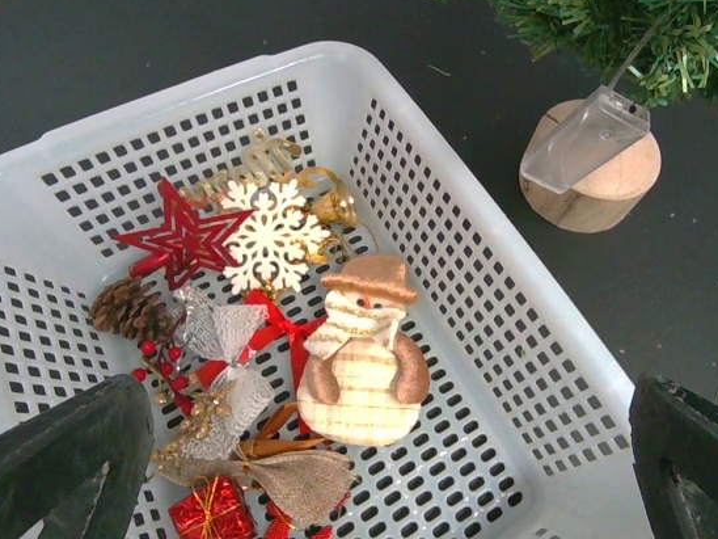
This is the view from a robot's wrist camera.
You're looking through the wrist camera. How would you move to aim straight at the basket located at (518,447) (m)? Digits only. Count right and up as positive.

+0.075, -0.187

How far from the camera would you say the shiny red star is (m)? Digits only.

0.342

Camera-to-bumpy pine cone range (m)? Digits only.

0.313

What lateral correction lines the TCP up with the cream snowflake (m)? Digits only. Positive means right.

-0.086

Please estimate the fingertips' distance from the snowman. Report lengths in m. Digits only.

0.232

